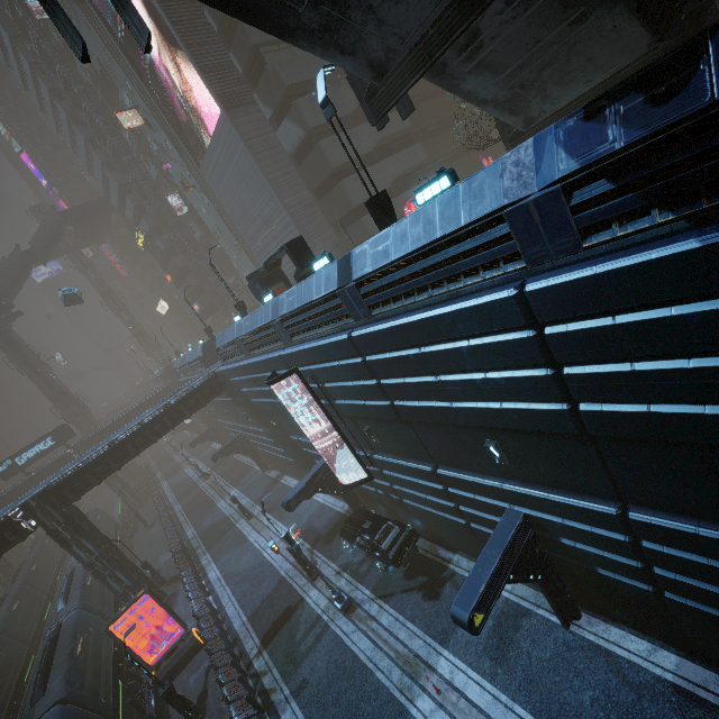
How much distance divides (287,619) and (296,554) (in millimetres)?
3113

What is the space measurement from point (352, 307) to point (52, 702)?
21594mm

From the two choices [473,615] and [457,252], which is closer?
[457,252]

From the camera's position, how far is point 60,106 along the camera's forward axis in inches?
1700

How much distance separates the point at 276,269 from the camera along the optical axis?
68.3 ft

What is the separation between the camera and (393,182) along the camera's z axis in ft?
104

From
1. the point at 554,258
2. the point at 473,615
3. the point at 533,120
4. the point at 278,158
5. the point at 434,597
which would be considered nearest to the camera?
the point at 554,258

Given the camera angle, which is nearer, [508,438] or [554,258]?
[554,258]

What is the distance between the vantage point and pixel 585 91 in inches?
472

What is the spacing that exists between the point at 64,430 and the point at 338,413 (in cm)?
4453

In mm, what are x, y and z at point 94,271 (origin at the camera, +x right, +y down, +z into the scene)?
(-48158, -16053, 65438)

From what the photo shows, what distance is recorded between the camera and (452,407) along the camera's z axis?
33.6 ft

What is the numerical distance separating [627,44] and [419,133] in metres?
27.6

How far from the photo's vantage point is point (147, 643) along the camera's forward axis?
2248 centimetres

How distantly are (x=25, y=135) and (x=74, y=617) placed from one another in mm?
80072

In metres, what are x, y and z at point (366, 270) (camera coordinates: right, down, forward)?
(0.21, -2.51, 10.11)

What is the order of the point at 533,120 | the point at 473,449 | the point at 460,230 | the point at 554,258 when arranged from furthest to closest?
the point at 533,120
the point at 473,449
the point at 460,230
the point at 554,258

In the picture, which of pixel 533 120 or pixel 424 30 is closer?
pixel 424 30

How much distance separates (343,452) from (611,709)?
41.9 ft

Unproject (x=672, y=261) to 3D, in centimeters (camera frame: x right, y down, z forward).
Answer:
(431, -135, 495)

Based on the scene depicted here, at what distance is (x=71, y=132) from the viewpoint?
4659 centimetres

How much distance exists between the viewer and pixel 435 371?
32.1ft

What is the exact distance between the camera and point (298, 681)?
15680mm
